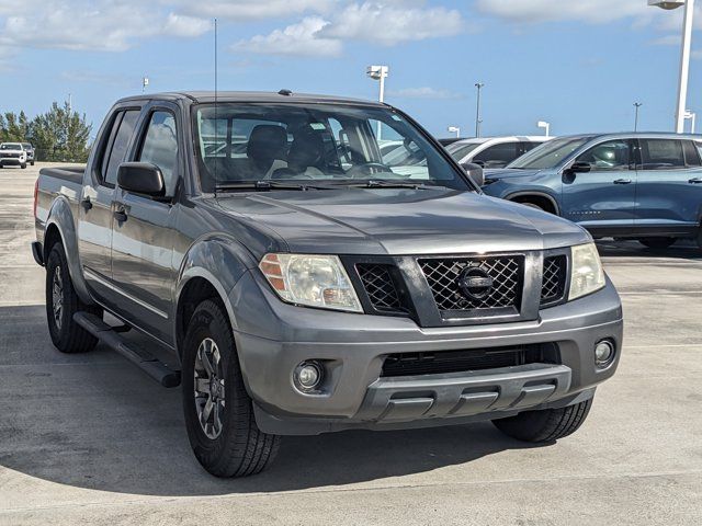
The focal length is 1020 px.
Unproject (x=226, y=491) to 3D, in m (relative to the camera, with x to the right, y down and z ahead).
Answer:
(-0.54, 0.98, 4.38)

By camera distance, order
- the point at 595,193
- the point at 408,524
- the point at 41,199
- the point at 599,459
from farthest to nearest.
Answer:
1. the point at 595,193
2. the point at 41,199
3. the point at 599,459
4. the point at 408,524

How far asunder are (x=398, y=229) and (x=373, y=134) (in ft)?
5.95

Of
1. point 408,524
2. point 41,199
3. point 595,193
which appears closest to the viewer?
point 408,524

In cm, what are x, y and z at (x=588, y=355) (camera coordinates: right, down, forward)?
(103, 40, 440)

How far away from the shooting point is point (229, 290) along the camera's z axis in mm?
4219

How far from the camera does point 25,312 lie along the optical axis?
28.8 feet

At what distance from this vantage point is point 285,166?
5336 millimetres

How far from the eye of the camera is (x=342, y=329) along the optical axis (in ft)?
12.9

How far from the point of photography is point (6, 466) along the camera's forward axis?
15.3 ft

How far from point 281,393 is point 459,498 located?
946mm

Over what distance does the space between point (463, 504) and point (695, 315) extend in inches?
228

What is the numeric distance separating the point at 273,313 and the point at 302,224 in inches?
19.9

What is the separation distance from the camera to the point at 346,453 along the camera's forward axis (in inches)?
195

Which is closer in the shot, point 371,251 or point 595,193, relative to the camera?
point 371,251

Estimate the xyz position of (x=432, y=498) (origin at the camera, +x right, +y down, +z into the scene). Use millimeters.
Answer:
(348, 1001, 4332)

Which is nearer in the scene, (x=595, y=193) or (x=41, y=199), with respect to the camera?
(x=41, y=199)

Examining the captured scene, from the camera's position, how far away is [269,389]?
402cm

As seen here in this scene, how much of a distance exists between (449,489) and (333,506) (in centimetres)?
56

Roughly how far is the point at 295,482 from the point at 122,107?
3.14 meters

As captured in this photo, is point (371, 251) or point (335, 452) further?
point (335, 452)

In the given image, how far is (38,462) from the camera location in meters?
4.71

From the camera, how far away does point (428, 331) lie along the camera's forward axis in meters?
4.02
